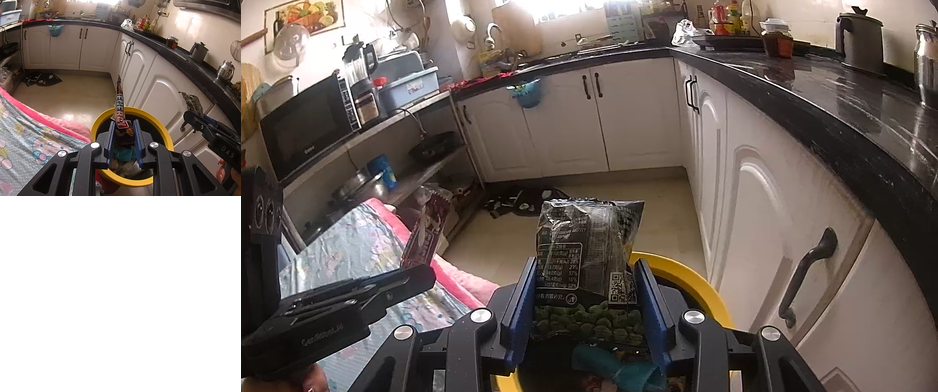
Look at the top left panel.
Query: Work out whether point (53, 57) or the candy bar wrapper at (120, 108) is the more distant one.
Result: point (53, 57)
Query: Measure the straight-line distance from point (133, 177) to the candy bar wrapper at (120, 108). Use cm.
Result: about 38.5 centimeters
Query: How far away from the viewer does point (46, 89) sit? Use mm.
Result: about 1035 millimeters
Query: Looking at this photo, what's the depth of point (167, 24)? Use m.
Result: about 1.092 meters
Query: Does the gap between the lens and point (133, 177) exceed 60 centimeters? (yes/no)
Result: no
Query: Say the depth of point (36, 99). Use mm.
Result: about 884 millimeters
